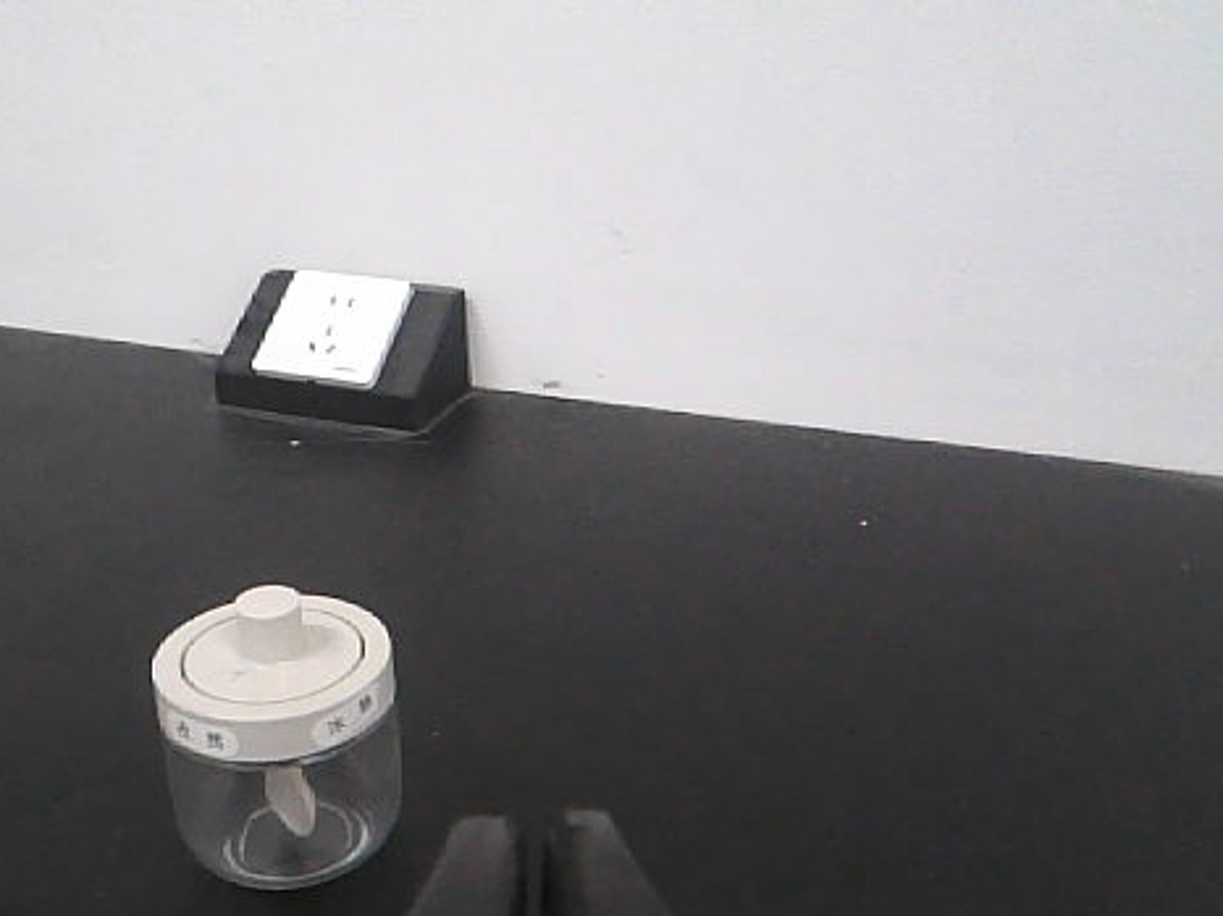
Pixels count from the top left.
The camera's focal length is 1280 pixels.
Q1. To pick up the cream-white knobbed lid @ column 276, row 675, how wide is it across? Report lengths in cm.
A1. Around 7.9cm

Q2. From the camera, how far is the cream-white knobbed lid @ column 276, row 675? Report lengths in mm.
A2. Around 424mm

